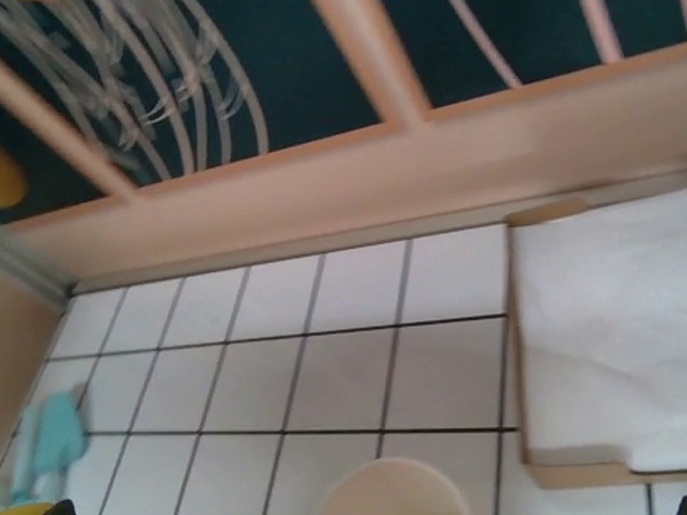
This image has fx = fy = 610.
Question: Does the point at (667, 419) or the point at (110, 0) sit farther from the camera?
Answer: the point at (110, 0)

Question: Give me the depth of the point at (680, 255).
Answer: approximately 42.0cm

Question: Which is nearer to us in this shot, the point at (481, 433) or the point at (649, 494)?
Answer: the point at (649, 494)

